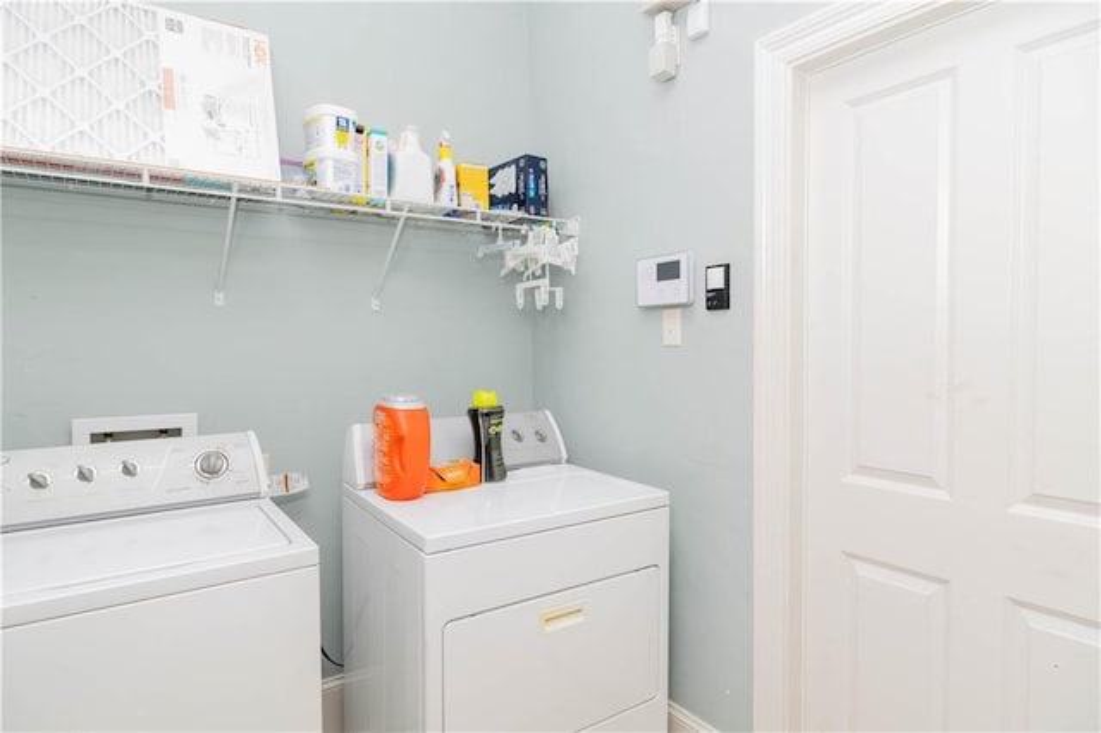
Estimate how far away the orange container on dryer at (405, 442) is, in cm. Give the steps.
Opposite edges: (401, 395), (403, 501)
Real size ≈ 29.1 cm
Size in the image = √((403 − 401)² + (501 − 395)²) = 106 px
Focal length ≈ 620 px
Depth = focal length × real size ÷ size in the image = 620 × 29.1 ÷ 106 = 170.2 cm
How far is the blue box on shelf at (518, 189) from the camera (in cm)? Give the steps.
Opposite edges: (528, 153), (528, 214)
Real size ≈ 22.3 cm
Size in the image = 214 − 153 = 61 px
Depth = focal length × real size ÷ size in the image = 620 × 22.3 ÷ 61 = 226.7 cm
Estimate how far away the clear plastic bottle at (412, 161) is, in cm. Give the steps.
Opposite edges: (415, 127), (412, 203)
Real size ≈ 24.5 cm
Size in the image = √((415 − 412)² + (203 − 127)²) = 76 px
Depth = focal length × real size ÷ size in the image = 620 × 24.5 ÷ 76 = 199.9 cm
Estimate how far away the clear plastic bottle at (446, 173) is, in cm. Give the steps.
Opposite edges: (446, 131), (446, 206)
Real size ≈ 25.4 cm
Size in the image = 206 − 131 = 75 px
Depth = focal length × real size ÷ size in the image = 620 × 25.4 ÷ 75 = 210.0 cm
